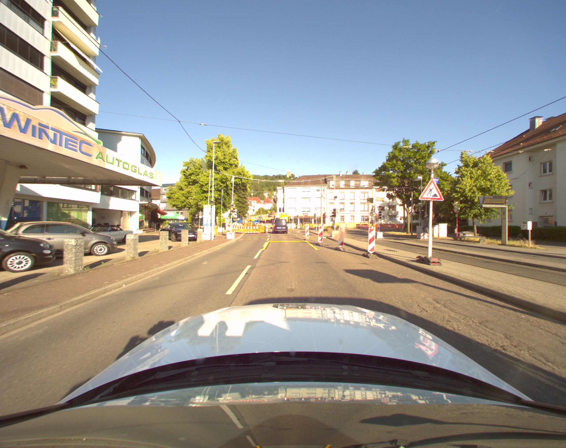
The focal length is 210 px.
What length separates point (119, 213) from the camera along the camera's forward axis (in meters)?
25.0

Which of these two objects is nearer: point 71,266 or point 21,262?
point 21,262

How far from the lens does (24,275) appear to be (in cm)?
586

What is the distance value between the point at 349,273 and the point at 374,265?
1.73m

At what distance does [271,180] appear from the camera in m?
20.5

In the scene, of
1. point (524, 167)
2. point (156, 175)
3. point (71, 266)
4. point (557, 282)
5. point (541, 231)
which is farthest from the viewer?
point (524, 167)

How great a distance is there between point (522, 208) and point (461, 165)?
13450mm

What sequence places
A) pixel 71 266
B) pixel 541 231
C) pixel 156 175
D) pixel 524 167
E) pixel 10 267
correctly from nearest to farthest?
pixel 10 267 → pixel 71 266 → pixel 156 175 → pixel 541 231 → pixel 524 167

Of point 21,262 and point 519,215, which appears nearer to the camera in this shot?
point 21,262

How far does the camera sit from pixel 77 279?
560cm

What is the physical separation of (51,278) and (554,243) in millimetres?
29551

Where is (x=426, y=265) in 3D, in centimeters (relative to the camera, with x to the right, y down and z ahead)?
(458, 136, 694)

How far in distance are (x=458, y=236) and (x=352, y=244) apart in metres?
11.8

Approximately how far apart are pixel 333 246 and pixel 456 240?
12.4 metres

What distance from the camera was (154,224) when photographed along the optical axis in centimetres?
4009

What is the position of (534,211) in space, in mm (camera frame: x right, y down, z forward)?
(27583, -1185, 23563)

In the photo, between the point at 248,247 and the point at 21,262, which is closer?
the point at 21,262

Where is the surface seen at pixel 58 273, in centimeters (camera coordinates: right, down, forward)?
(-659, 144, 612)

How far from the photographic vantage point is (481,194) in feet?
54.6

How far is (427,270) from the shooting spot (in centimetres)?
648

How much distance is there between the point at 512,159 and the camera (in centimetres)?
2531

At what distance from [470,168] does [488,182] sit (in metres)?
1.86

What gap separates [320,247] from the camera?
491 inches
